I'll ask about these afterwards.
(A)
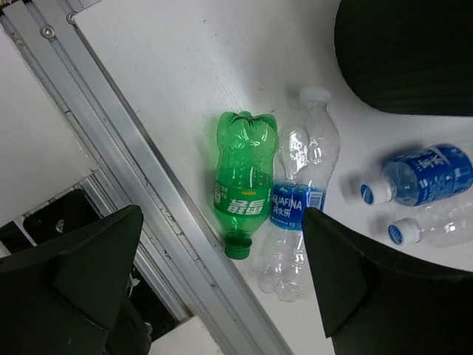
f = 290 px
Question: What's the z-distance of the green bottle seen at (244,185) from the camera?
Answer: 28.1 centimeters

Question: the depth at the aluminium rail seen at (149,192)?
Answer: 33.2 centimeters

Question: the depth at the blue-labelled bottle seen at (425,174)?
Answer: 31.7 centimeters

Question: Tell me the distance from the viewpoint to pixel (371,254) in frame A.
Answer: 8.5 centimeters

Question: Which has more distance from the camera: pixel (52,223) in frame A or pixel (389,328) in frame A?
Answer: Pixel (52,223) in frame A

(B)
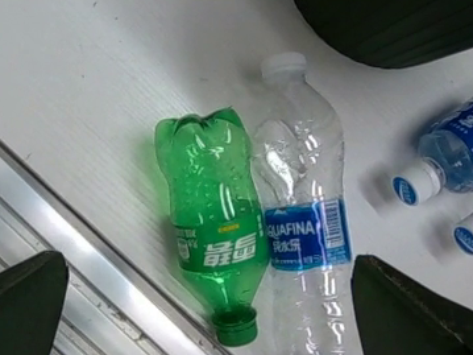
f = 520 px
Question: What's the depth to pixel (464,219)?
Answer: 40.8 centimeters

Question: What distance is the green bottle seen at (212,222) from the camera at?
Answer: 32.2 centimeters

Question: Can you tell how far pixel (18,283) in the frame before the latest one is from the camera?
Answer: 6.6 centimeters

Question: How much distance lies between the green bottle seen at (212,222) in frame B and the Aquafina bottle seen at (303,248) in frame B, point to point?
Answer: 6.4 centimeters

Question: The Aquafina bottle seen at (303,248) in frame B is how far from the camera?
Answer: 33.8 centimeters

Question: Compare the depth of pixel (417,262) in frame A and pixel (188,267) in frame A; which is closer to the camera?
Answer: Pixel (417,262) in frame A

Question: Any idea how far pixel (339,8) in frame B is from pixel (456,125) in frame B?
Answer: 12.5 centimeters

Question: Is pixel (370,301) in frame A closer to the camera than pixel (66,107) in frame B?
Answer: Yes

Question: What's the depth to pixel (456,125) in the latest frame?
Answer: 39.4 centimeters

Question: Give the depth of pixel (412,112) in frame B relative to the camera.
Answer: 43.9 centimeters

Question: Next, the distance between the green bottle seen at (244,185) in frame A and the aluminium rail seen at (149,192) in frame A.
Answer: 11.9 centimeters

